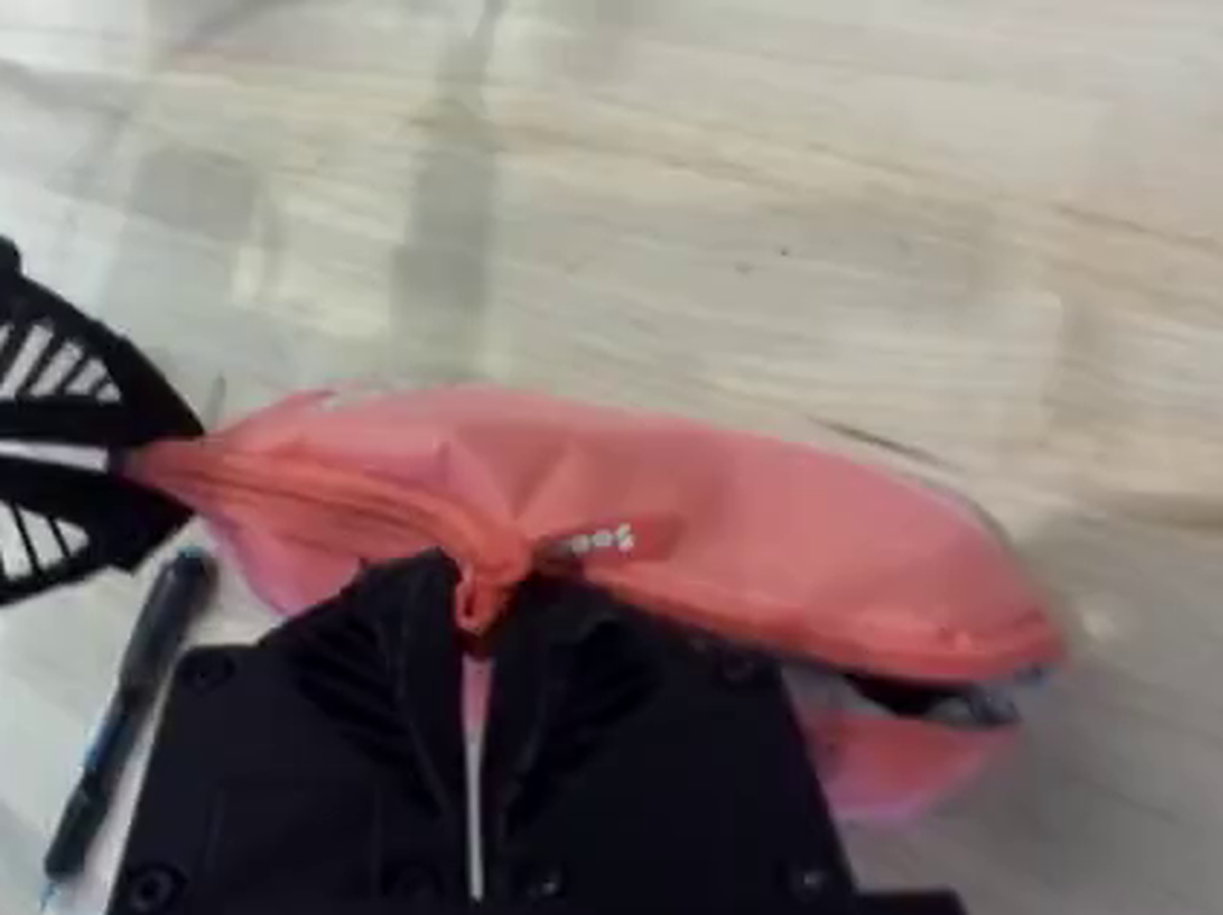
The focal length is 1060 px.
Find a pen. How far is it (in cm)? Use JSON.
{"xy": [181, 585], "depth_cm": 36.6}
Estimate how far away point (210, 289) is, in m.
0.38
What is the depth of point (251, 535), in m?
0.23
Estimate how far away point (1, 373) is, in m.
0.24
